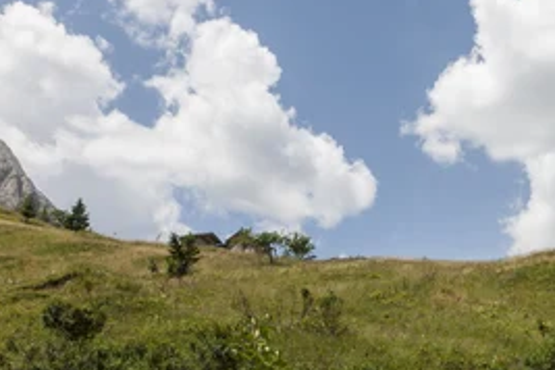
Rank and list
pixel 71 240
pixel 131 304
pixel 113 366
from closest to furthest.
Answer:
pixel 113 366 < pixel 131 304 < pixel 71 240

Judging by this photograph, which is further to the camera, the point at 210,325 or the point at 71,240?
the point at 71,240

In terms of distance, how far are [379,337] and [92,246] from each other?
124ft

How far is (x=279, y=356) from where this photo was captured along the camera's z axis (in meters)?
2.93

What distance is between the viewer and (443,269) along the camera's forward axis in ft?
114

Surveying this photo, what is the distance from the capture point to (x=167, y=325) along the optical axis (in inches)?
944

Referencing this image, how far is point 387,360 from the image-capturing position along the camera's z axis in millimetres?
20989

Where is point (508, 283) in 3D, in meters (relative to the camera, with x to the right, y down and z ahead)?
(11.81, 5.09, 30.87)

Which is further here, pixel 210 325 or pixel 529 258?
pixel 529 258

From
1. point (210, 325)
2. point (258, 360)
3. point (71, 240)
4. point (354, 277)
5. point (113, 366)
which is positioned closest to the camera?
point (258, 360)

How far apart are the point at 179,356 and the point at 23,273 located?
25621 mm

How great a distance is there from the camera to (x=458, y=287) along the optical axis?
100 ft

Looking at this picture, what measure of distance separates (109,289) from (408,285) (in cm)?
1367

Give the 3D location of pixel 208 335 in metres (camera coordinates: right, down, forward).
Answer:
(-2.12, 4.94, 21.11)

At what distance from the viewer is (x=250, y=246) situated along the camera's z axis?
5957cm

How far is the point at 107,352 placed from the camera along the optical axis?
20.4 metres

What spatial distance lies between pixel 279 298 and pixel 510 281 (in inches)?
471

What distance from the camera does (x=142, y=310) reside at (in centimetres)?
2634

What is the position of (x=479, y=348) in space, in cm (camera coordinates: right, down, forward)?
(731, 597, 2191)

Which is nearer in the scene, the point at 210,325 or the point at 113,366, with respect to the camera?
the point at 113,366

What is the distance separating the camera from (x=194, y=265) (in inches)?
1723

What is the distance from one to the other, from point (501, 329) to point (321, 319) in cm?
731

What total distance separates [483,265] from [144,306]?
18.5 metres
